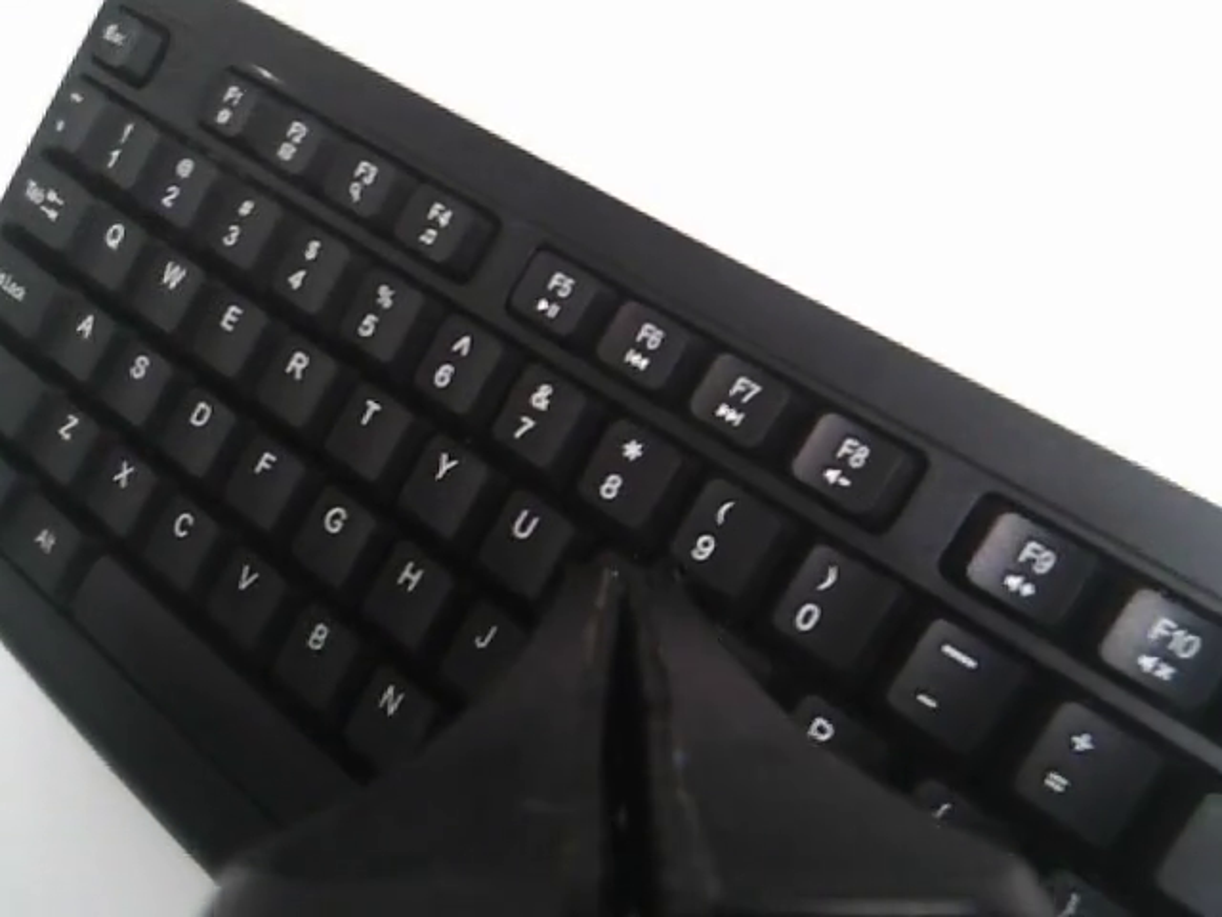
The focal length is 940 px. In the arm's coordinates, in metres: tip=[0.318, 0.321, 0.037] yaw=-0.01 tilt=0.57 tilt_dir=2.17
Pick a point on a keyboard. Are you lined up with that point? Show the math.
Keyboard: pixel (350, 371)
Going straight down, the gripper lands at: (679, 656)
Error right in the image ≈ -0.065 m
Error up in the image ≈ 0.047 m
Image right, in the arm's axes = (cos(yaw), sin(yaw)) = (cos(-0.01), sin(-0.01)) = (1.000, -0.010)
Image up, in the arm's axes = (-sin(yaw), cos(yaw)) = (0.010, 1.000)
Move = error right × image right + error up × image up = -0.065 × (1.000, -0.010) + 0.047 × (0.010, 1.000) = (-0.065, 0.048) m
Goal = tip + move = (0.318, 0.321) + (-0.065, 0.048) = (0.253, 0.369) m
Length of the move = √((-0.065)² + 0.048²) = 0.081 m
Lined up (within 0.02 m)? 0.081 ≥ 0.02, so no
